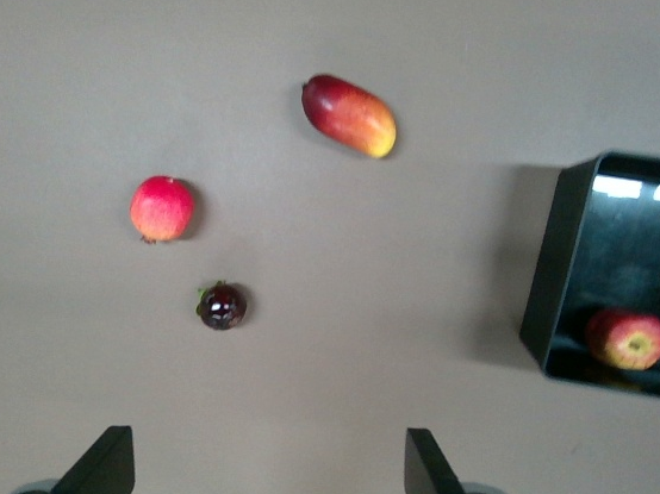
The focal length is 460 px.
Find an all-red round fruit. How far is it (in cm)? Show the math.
Position in the image: (163, 201)
Edges: (162, 176), (162, 241)
Size in the image = 241 − 176 = 65 px
True size ≈ 7.7 cm
Depth = focal length × true size ÷ size in the image = 460 × 7.7 ÷ 65 = 54.5 cm
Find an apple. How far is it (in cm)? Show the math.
Position in the image: (623, 338)
Edges: (619, 368), (631, 311)
Size in the image = √((631 − 619)² + (368 − 311)²) = 58 px
True size ≈ 6.6 cm
Depth = focal length × true size ÷ size in the image = 460 × 6.6 ÷ 58 = 52.3 cm
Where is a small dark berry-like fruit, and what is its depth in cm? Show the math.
Position in the image: (220, 308)
Edges: (201, 296), (242, 317)
Size in the image = √((242 − 201)² + (317 − 296)²) = 46 px
True size ≈ 5.7 cm
Depth = focal length × true size ÷ size in the image = 460 × 5.7 ÷ 46 = 57.0 cm
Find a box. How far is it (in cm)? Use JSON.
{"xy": [608, 249], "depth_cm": 55.3}
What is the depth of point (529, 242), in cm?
56.4
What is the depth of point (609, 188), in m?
0.540
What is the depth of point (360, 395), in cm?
62.7
